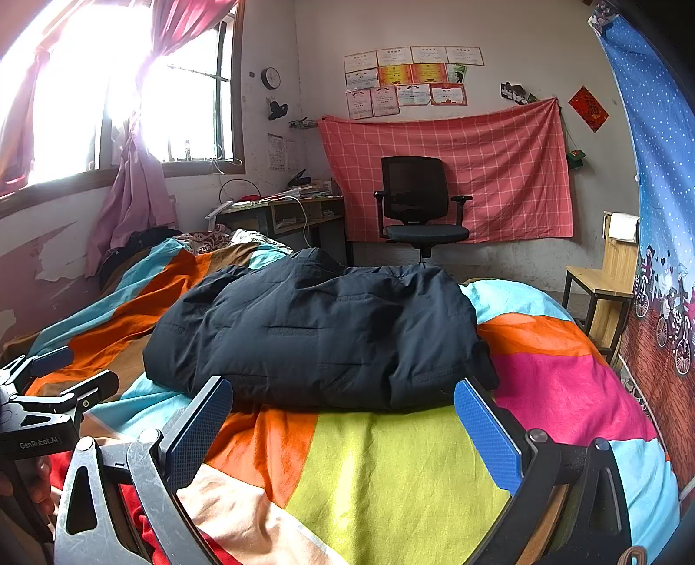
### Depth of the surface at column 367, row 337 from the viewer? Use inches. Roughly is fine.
I'd say 12 in.

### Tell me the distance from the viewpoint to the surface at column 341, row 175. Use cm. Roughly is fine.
186 cm, roughly.

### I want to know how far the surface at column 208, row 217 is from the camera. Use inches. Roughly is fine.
Depth: 42 in.

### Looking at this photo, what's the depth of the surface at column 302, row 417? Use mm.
I'd say 303 mm.

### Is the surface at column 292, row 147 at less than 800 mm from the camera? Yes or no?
no

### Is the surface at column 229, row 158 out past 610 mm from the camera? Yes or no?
yes

